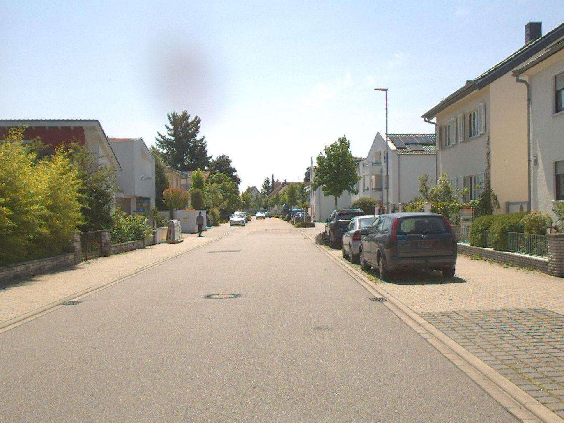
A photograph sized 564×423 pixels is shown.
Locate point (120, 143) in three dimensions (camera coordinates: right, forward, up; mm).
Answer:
(-12205, 50783, 4961)

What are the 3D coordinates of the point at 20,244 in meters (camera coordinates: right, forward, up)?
(-6.24, 16.07, -0.74)

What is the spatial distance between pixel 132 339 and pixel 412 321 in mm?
4144

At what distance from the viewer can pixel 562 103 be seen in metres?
22.4

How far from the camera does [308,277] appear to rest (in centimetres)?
1691

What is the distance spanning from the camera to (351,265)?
2095 centimetres

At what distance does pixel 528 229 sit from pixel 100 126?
2646 centimetres

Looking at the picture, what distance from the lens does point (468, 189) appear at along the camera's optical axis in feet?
105

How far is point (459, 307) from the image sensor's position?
1100cm

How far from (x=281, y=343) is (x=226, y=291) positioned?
577 cm

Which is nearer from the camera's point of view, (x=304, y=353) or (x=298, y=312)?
(x=304, y=353)

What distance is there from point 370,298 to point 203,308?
336 cm

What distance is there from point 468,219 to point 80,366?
19.6 metres

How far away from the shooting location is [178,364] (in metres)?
7.04

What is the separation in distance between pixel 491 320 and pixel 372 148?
70.8 metres

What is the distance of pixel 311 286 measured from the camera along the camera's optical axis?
592 inches

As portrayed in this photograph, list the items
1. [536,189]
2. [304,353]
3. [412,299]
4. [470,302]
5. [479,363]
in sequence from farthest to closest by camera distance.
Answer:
[536,189], [412,299], [470,302], [304,353], [479,363]

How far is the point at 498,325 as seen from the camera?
9135mm

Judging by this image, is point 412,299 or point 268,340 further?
point 412,299

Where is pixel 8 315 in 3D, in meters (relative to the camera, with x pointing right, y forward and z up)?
(-4.45, 10.97, -1.62)

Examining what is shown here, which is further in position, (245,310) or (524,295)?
(524,295)

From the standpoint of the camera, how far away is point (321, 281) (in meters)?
16.0

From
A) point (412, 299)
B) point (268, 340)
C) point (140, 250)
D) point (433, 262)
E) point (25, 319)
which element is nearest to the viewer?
point (268, 340)
